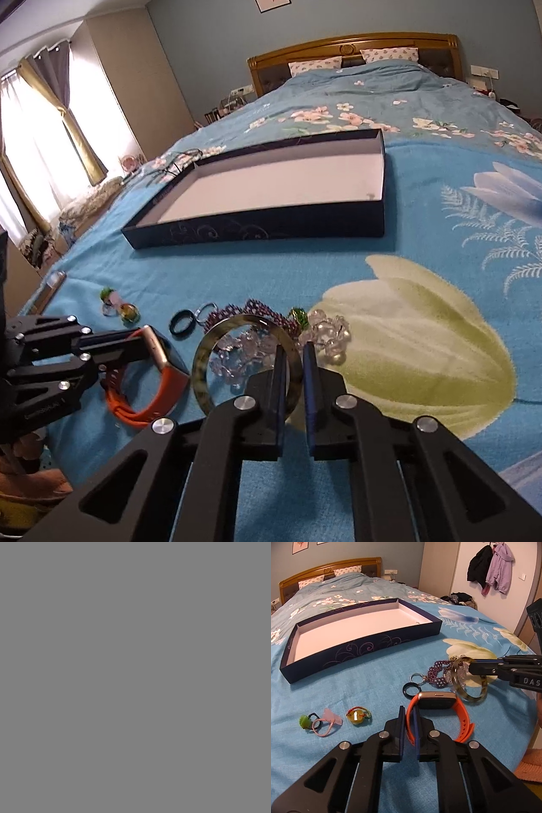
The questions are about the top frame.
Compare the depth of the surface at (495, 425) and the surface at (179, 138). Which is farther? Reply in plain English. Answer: The surface at (179, 138) is the more distant one.
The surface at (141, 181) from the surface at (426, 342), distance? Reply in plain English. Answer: Roughly 112.3 centimeters in a straight line.
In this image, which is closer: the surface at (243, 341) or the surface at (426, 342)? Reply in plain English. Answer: The surface at (426, 342) is the nearer one.
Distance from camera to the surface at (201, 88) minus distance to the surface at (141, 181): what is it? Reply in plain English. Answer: The surface at (201, 88) is 131.3 centimeters farther back.
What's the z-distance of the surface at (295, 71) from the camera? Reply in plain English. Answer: Looks like 168.4 centimeters.
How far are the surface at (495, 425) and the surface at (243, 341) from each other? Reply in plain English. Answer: That's roughly 14.0 centimeters.
